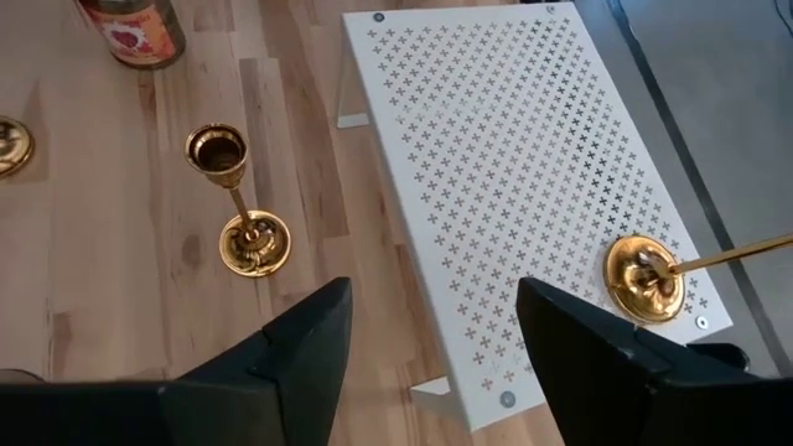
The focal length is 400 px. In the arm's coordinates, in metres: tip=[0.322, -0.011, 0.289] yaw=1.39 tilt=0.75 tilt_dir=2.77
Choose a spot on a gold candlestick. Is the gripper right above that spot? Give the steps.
Gold candlestick: pixel (254, 236)
Going straight down, the gripper lands at: (360, 356)
Gap right in the image ≈ -0.107 m
Gap up in the image ≈ 0.107 m
Image right, in the arm's axes = (cos(yaw), sin(yaw)) = (cos(1.39), sin(1.39)) = (0.180, 0.984)
Image up, in the arm's axes = (-sin(yaw), cos(yaw)) = (-0.984, 0.180)
Move = gap right · image right + gap up · image up = -0.107 · (0.180, 0.984) + 0.107 · (-0.984, 0.180) = (-0.125, -0.086) m
Target = tip + move = (0.322, -0.011) + (-0.125, -0.086) = (0.197, -0.097) m
Length of the move = √((-0.125)² + (-0.086)²) = 0.152 m
Lined up (within 0.02 m)? 0.152 ≥ 0.02, so no
